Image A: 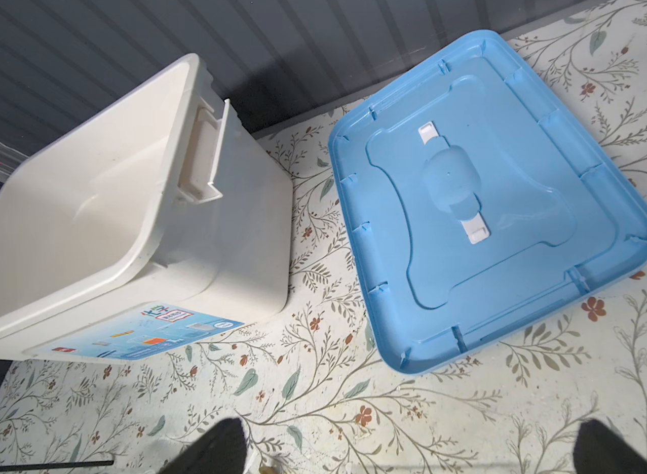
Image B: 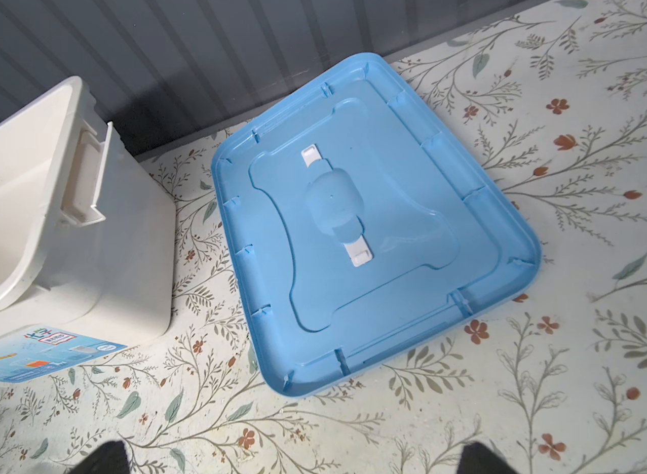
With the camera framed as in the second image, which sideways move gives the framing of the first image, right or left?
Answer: left
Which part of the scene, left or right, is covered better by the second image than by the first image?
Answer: right
